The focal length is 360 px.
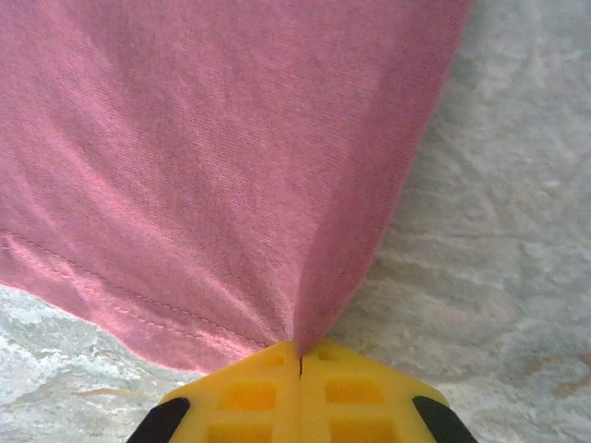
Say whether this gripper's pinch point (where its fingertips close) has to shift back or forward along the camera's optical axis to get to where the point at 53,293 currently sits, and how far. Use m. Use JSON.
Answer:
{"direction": "forward", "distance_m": 0.018}

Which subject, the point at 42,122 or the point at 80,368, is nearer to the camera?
the point at 42,122

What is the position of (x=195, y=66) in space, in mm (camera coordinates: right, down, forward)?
(-22, -33, 77)

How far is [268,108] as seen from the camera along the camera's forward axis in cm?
7.7

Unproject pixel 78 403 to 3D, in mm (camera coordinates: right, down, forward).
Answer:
(-81, 67, 132)

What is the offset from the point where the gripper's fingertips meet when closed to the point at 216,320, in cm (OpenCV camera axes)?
(-2.4, -0.7, 1.0)

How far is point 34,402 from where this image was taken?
139 mm

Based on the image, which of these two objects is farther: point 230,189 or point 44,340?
point 44,340

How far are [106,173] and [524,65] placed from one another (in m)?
0.093

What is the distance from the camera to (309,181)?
3.22 inches

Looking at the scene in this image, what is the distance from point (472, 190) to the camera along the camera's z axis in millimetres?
71

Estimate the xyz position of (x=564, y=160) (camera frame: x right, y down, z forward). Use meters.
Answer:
(0.049, -0.011, 0.065)

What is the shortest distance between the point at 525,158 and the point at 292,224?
0.050 m

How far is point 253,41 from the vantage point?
72mm

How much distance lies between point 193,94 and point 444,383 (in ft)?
0.301

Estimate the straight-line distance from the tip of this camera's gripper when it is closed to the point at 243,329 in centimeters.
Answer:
1.9

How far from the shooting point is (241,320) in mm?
99

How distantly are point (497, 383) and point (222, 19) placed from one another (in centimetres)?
10.3

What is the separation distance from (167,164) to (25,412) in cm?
13.1

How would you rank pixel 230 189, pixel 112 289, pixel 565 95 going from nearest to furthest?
pixel 565 95 < pixel 230 189 < pixel 112 289

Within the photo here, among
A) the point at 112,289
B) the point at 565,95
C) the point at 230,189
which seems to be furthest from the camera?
the point at 112,289

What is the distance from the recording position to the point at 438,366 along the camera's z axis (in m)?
0.088

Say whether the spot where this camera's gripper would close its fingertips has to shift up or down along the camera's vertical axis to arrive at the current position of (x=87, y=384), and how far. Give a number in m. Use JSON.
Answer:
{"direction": "down", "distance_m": 0.022}

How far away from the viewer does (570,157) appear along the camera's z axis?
0.064 meters

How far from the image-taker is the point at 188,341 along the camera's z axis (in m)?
0.107

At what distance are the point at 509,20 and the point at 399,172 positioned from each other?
3.1 cm

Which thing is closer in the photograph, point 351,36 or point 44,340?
point 351,36
